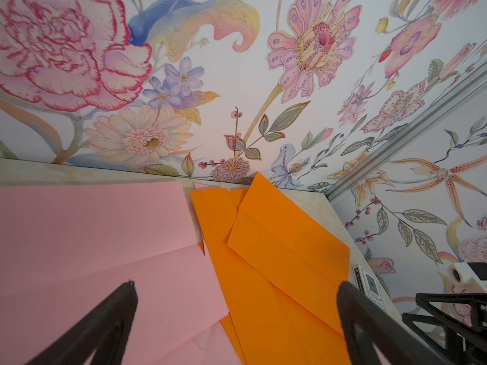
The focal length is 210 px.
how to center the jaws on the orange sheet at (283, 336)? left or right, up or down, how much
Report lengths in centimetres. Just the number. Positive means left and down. -6.9, 24.4
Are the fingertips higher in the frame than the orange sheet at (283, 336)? yes
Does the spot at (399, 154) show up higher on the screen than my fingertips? yes
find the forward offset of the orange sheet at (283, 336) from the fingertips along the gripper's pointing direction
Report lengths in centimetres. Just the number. 11.0
